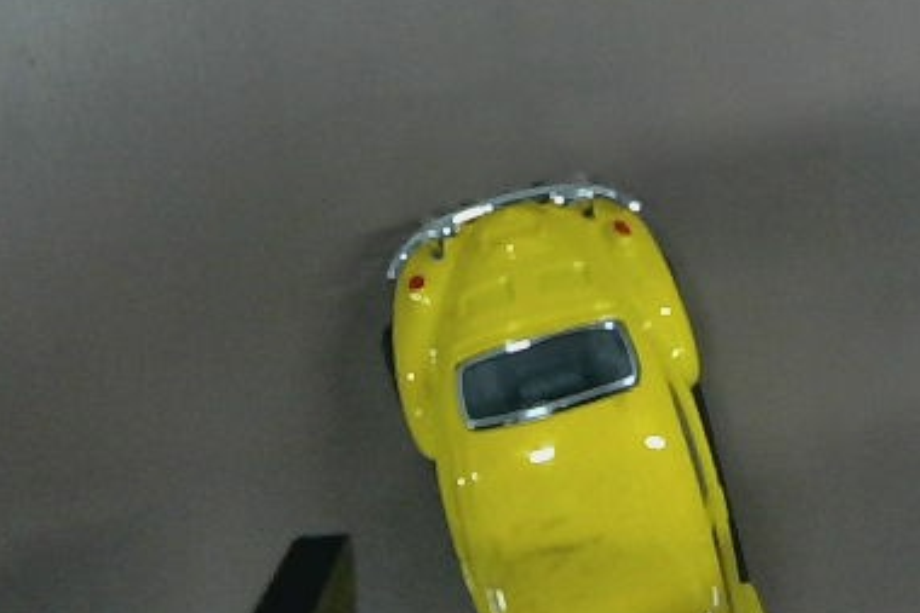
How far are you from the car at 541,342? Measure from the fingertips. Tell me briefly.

The straight-line distance between the gripper tips and the car at 541,342 is 3.8 cm.

